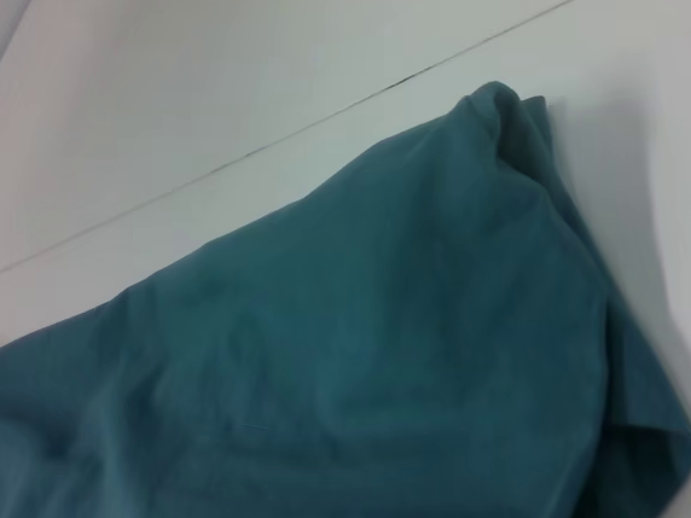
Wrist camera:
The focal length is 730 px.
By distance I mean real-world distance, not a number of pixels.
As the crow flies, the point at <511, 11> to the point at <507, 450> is 9 inches.
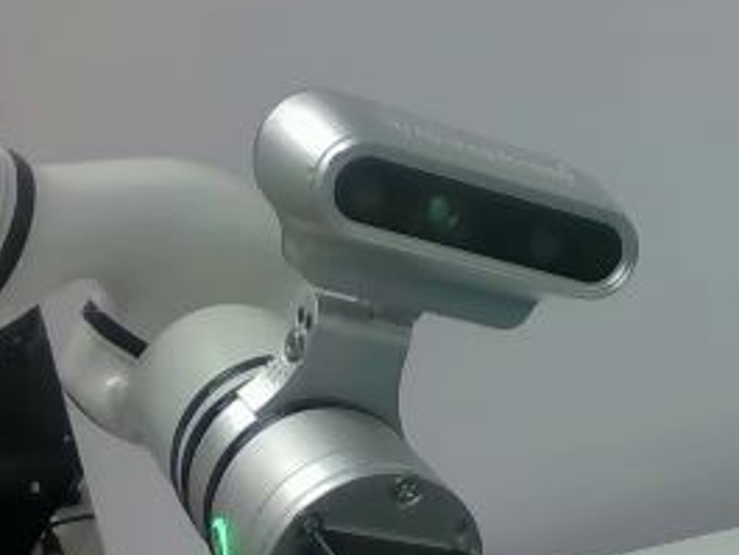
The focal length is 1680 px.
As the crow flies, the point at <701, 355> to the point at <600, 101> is 6 inches.
